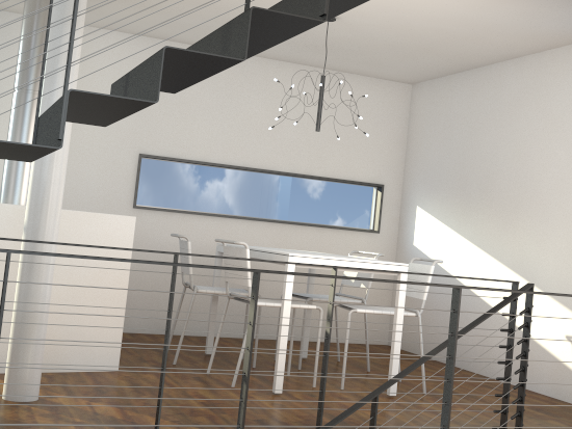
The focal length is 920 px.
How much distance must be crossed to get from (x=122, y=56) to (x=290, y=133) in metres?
1.42

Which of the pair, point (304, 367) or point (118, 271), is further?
point (304, 367)

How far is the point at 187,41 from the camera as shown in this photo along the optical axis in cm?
695

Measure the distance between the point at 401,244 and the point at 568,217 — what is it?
7.29 feet

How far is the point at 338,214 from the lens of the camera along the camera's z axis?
7.60m

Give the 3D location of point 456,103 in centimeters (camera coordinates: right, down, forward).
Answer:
(131, -85, 698)

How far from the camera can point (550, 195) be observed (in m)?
5.72

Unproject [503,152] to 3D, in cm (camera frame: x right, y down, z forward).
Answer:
(151, -43, 628)

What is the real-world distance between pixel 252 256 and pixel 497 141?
208cm

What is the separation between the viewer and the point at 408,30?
5804 mm

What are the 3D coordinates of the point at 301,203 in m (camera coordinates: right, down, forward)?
(0.13, -0.09, 7.49)

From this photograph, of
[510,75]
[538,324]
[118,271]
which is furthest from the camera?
[510,75]

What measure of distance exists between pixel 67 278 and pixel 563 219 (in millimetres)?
2924

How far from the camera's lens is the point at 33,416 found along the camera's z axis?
3.86 m

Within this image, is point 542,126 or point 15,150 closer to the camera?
point 15,150

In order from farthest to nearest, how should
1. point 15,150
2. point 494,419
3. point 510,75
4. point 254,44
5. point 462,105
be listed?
point 462,105 > point 510,75 > point 494,419 > point 254,44 > point 15,150

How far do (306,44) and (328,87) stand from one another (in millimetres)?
925

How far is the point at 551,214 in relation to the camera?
5.69m

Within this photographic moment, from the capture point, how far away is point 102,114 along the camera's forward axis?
124 inches

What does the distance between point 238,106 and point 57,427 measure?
12.9 ft

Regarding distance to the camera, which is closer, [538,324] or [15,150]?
[15,150]

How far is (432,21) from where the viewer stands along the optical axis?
549cm

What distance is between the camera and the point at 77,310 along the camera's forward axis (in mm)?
5004
